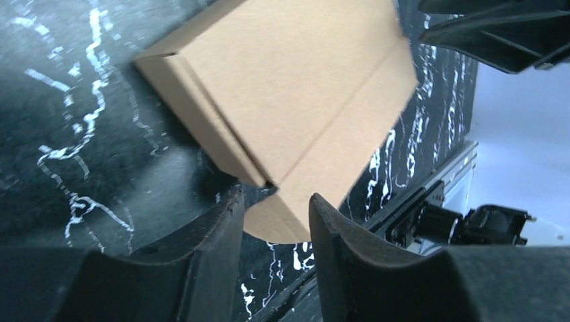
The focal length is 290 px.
Would a 30 mm advance of the TCP along its approach vector fall short of the box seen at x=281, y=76? Write 1 for yes and 0 for no. 1
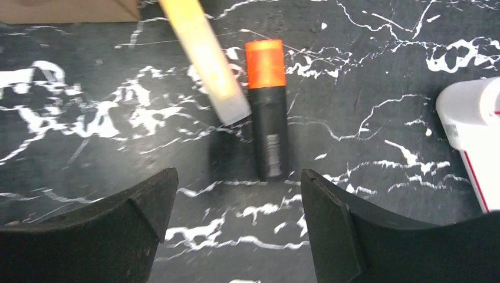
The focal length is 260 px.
Would a 200 mm advance of the TCP along its approach vector fall short of the orange-capped black marker seen at x=265, y=50? Write 1 for yes and 0 for no. 0
